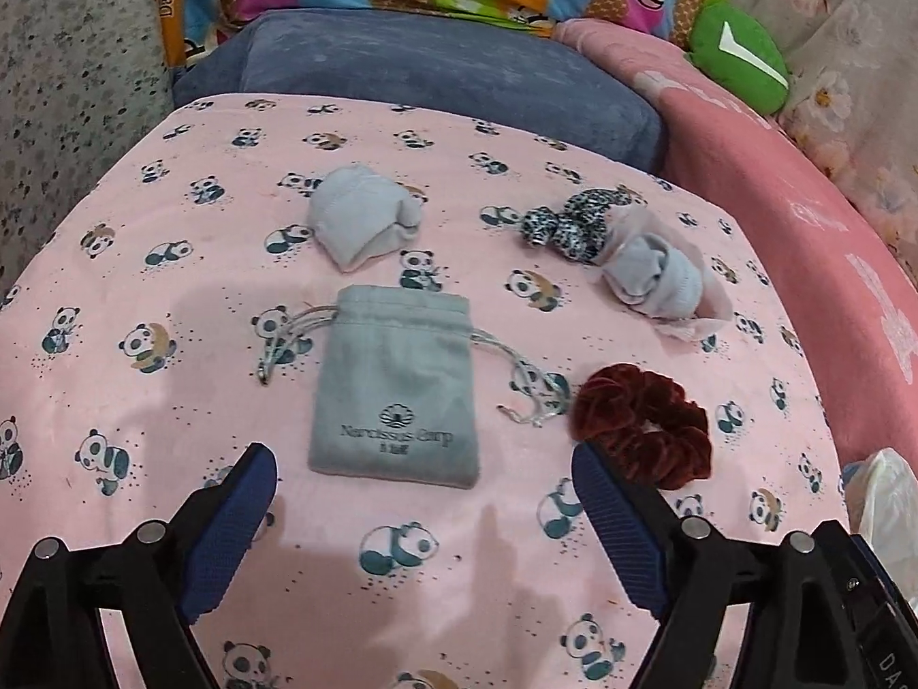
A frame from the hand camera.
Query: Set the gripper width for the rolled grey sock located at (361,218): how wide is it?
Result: About 2.2 inches.
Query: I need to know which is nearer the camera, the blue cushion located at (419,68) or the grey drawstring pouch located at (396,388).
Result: The grey drawstring pouch is closer.
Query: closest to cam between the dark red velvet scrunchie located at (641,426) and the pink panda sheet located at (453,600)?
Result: The pink panda sheet is nearer the lens.
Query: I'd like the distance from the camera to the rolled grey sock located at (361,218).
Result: It's roughly 8.8 inches from the lens.
